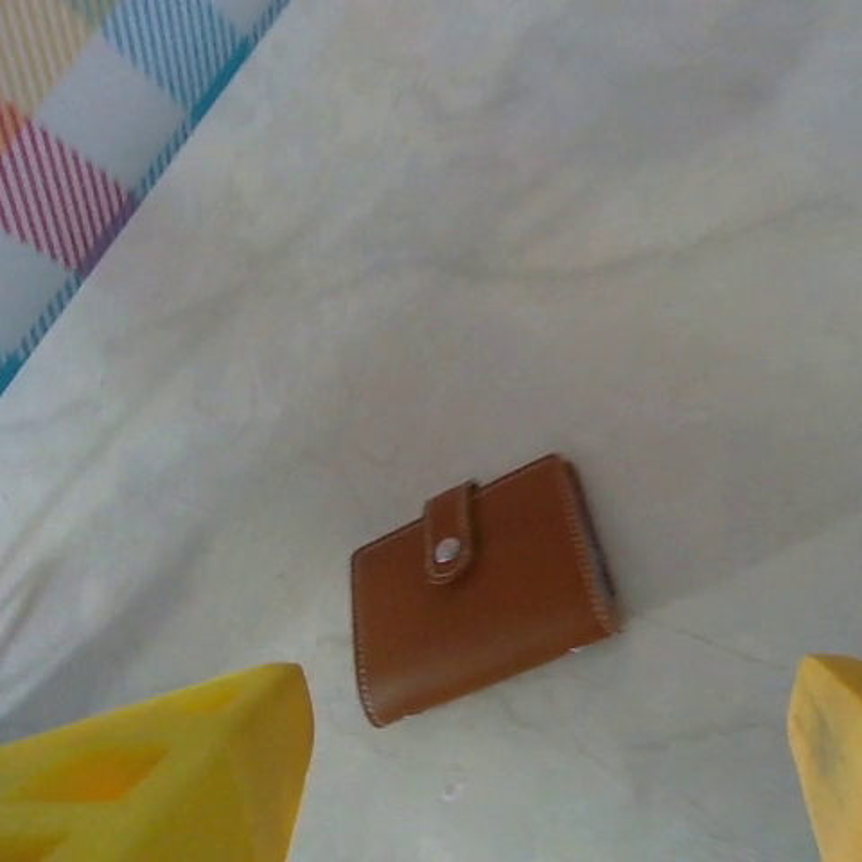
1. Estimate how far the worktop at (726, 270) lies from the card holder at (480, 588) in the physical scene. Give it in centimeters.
16.3 centimeters
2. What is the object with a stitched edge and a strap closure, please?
A small wallet
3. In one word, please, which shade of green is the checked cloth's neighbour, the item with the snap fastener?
Brown
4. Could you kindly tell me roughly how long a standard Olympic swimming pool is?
50 metres
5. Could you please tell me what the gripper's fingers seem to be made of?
They seem to be made of plastic.
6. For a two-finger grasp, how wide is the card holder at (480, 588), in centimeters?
10.6 centimeters
